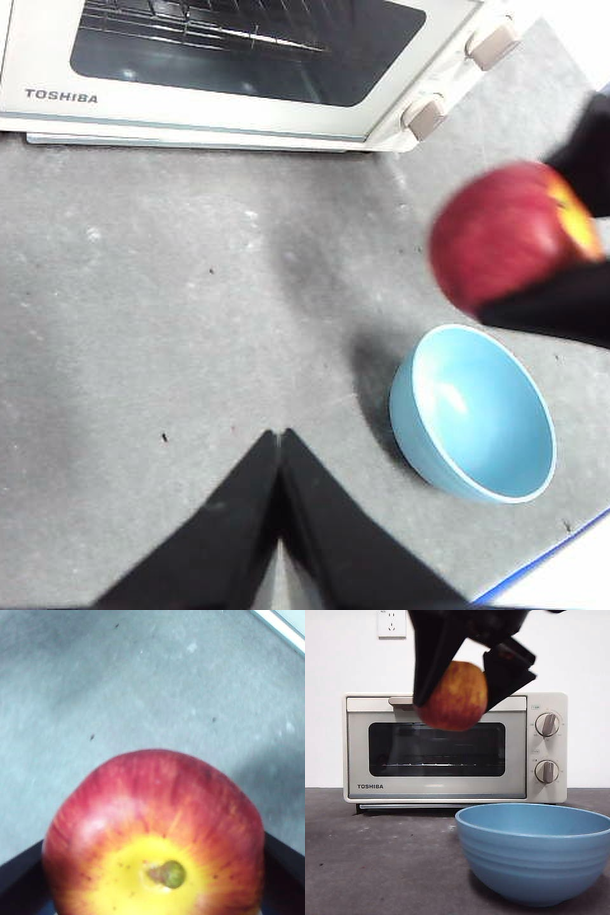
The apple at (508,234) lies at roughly 26 cm from the camera.
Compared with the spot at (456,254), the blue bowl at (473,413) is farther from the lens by 16 cm.
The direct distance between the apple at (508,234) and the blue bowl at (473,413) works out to 21 cm.
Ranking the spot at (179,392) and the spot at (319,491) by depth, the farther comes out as the spot at (179,392).
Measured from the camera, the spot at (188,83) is 36 cm away.
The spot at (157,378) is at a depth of 34 cm.
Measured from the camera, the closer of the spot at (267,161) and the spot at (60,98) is the spot at (60,98).
